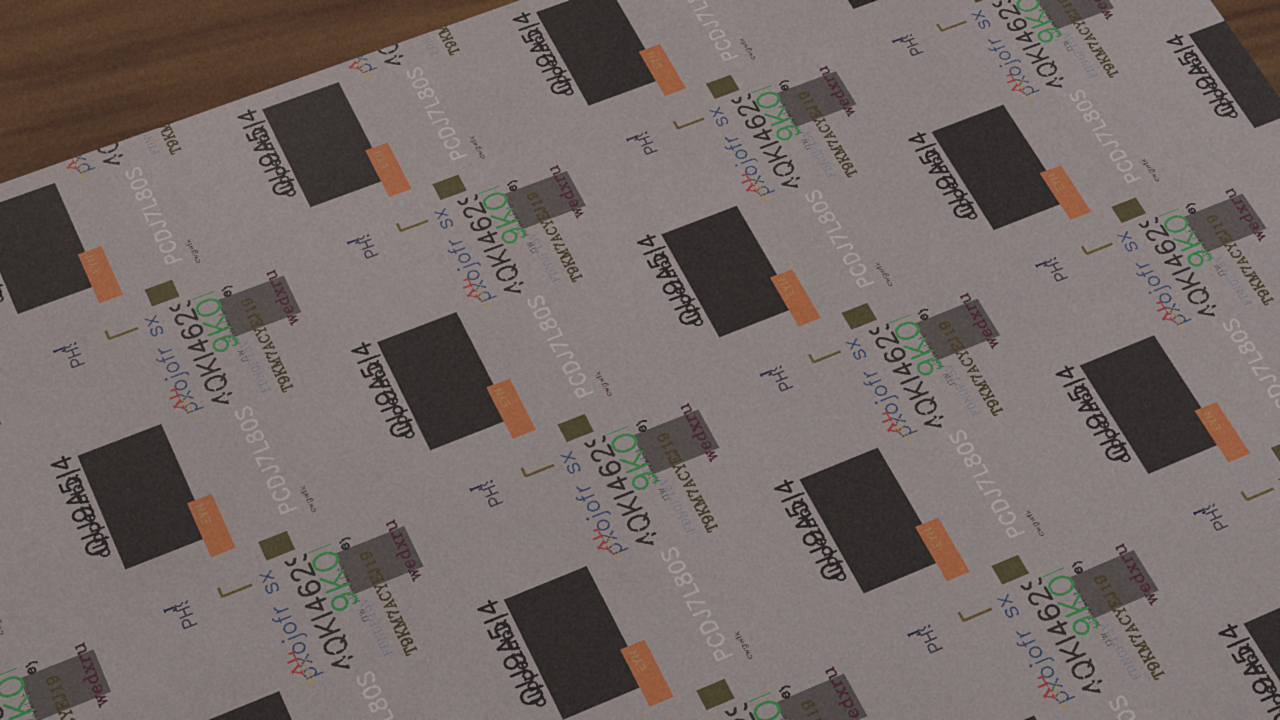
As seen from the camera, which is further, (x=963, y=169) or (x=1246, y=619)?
(x=963, y=169)

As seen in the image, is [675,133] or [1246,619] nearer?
[1246,619]

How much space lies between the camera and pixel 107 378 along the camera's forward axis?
0.469 m

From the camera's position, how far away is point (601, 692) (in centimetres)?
44.3

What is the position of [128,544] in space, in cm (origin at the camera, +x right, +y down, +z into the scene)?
(-8.1, 2.9, 45.4)

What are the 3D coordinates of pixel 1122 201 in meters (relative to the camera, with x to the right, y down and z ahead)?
(0.082, -0.027, 0.492)

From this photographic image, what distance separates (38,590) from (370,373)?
0.064 meters

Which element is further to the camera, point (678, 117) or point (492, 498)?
point (678, 117)

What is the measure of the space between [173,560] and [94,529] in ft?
0.046

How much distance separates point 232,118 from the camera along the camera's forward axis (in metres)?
0.497

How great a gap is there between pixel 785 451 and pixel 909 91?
76mm

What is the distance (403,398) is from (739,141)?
0.250ft

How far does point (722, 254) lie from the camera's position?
485 millimetres

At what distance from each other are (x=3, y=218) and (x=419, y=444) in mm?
83

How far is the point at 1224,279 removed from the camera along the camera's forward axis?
1.590 feet

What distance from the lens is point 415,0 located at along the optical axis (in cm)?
51.1

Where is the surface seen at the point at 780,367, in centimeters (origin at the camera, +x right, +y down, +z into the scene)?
(2.3, 0.1, 47.4)

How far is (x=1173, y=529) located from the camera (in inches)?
18.10

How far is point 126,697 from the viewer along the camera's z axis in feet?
1.445

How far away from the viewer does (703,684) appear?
44.4 centimetres

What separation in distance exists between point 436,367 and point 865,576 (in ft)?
0.257
